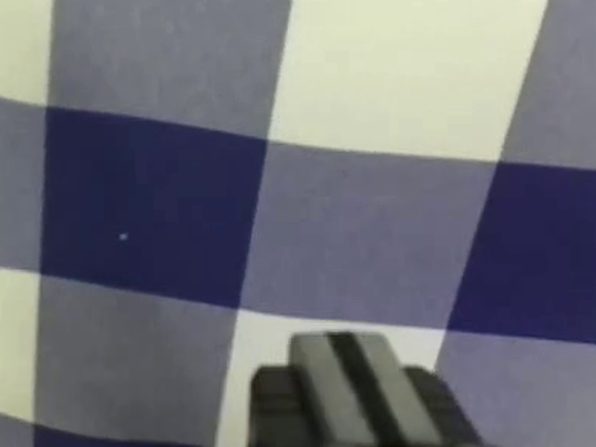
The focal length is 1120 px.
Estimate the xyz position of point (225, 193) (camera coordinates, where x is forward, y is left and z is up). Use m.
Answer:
(0.229, 0.015, 0.006)

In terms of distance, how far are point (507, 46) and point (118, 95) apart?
0.073 meters

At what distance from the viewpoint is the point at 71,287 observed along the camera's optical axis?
239 mm

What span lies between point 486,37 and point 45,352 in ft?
0.378

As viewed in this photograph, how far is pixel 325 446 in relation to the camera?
0.135 metres

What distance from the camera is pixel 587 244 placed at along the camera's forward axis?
0.237 metres

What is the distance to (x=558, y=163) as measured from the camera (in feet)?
0.746

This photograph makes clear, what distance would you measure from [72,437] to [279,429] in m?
0.125

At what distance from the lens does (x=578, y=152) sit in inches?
8.91

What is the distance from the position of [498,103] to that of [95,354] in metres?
0.101

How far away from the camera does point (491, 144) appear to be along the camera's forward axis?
0.738 ft

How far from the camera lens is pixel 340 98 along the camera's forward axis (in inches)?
8.63

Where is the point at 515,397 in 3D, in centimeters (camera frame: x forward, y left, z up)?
(25.7, -4.7, -3.9)

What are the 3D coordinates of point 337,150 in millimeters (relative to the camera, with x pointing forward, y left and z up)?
(225, -7, 14)

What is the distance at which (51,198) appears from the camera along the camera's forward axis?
8.97 inches

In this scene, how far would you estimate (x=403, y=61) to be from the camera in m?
0.216
